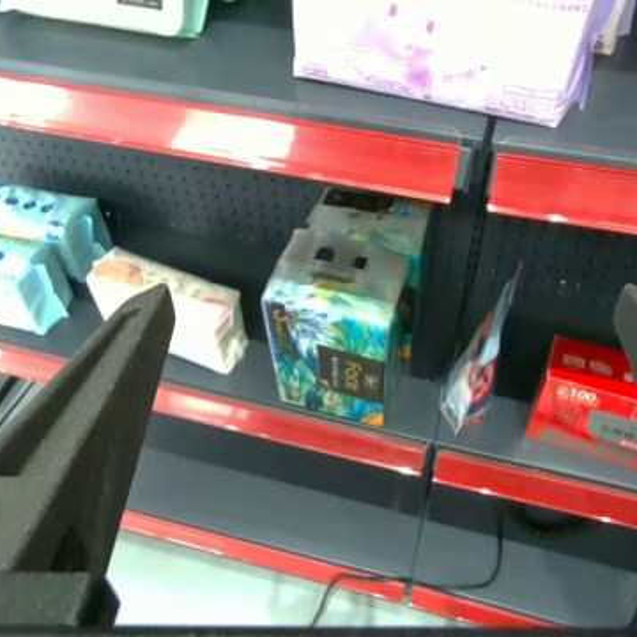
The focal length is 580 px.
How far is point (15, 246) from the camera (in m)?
0.76
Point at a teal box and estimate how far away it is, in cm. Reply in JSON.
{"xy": [330, 299], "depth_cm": 56.2}
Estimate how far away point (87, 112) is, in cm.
44.0
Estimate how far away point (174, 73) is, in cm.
43.5
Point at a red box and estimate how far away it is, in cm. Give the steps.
Pixel: (590, 406)
Edges: (596, 441), (613, 349)
Apparent size = √((613 − 596)² + (441 − 349)²) = 94 px
True size ≈ 10.4 cm
Depth = focal length × true size / apparent size = 580 × 10.4 / 94 = 64.2 cm
